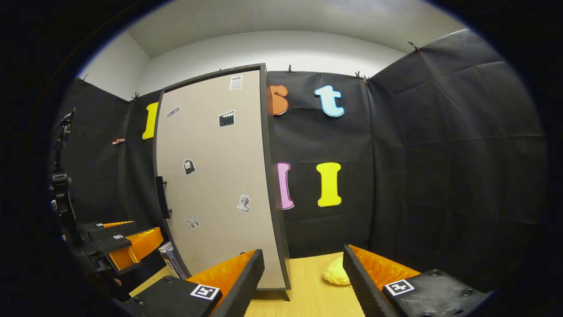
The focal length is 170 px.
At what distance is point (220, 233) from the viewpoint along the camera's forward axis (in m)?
0.35

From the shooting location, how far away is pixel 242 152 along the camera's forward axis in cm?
37.0

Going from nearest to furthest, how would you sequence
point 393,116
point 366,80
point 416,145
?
point 416,145 → point 393,116 → point 366,80

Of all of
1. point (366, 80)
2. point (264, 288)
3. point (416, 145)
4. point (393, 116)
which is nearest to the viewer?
point (264, 288)

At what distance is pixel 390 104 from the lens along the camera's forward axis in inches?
29.24

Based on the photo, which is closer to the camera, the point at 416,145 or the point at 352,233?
the point at 416,145

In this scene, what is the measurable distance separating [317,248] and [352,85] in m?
1.22

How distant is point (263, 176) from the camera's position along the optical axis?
366 millimetres

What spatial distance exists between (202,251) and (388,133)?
1.01 meters

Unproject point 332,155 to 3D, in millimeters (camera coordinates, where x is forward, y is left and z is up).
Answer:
(905, -286, 21)

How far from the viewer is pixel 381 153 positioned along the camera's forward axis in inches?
33.20

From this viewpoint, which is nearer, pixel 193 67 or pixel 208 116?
pixel 208 116

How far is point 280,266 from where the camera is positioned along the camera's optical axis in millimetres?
348

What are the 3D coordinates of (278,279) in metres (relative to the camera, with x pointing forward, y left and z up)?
(0.346, 0.018, -0.370)

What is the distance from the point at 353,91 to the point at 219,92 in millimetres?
900

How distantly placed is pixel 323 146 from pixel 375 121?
0.39 meters

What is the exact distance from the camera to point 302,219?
34.35 inches

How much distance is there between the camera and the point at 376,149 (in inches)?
34.87

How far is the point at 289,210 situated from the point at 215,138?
25.69 inches

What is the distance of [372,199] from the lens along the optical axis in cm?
88.8

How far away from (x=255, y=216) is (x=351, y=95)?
997 millimetres

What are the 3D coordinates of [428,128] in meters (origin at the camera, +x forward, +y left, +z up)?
(0.500, -0.615, 0.169)

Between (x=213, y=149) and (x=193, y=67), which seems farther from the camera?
(x=193, y=67)
